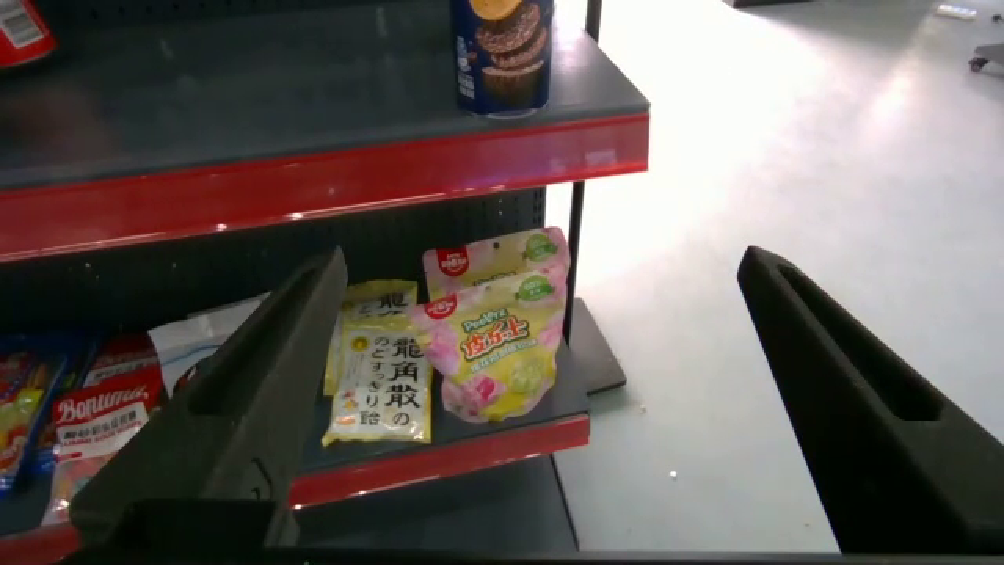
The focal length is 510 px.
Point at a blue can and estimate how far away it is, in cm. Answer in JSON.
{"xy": [499, 25], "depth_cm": 31.3}
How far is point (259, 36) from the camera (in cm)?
48.3
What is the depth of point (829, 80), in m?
2.533
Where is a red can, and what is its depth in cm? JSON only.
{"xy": [25, 36], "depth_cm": 39.0}
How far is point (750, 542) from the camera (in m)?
1.103
